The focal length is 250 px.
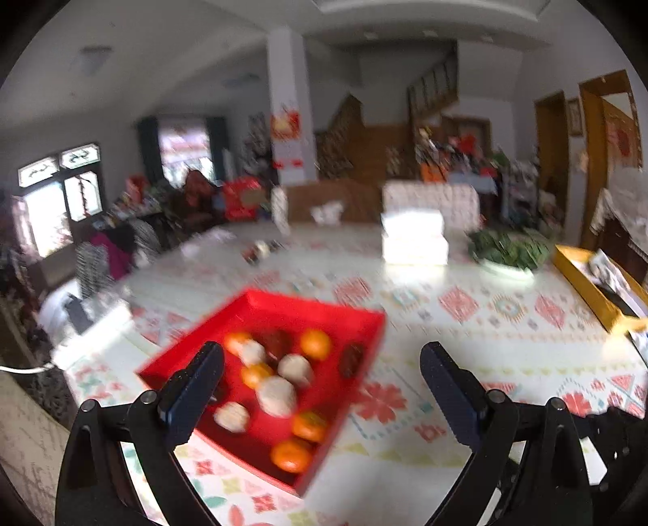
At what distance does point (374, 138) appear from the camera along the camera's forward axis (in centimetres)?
372.0

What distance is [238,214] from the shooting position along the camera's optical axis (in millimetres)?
2771

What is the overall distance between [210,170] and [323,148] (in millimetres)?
3617

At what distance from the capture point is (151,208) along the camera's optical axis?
118.07 inches

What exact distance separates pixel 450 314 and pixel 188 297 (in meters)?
0.478

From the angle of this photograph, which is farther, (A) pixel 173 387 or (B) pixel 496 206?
(B) pixel 496 206

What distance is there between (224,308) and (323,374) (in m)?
0.184

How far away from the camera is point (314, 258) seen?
1.884 feet

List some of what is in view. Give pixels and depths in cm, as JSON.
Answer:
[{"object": "red tray", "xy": [357, 319], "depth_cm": 31.8}]

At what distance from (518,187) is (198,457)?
4.279 meters

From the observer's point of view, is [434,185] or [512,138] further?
[512,138]

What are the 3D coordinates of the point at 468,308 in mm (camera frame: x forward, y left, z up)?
(338, -226, -55)

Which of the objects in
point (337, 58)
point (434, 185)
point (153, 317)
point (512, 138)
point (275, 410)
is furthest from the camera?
point (337, 58)

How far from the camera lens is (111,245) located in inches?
30.45

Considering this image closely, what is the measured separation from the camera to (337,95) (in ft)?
12.696

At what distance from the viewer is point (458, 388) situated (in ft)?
0.227

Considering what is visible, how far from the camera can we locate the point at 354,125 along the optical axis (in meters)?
4.027

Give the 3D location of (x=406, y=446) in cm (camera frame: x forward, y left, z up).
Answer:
(16.9, -7.3, -15.1)
